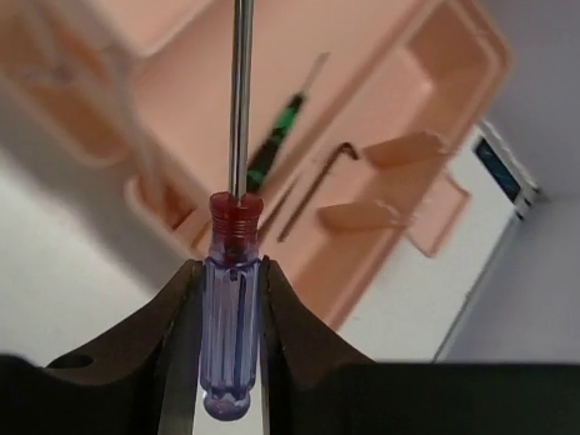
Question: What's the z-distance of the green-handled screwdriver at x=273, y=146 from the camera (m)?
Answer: 0.372 meters.

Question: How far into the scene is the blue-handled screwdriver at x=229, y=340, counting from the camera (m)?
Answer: 0.135 meters.

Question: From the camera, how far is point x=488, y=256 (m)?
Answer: Roughly 0.688 meters from the viewpoint.

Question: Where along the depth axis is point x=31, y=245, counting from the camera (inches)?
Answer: Roughly 15.8 inches.

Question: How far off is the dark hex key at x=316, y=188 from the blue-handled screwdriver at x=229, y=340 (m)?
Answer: Close to 0.417 meters.

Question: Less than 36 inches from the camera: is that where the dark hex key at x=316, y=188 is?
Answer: Yes

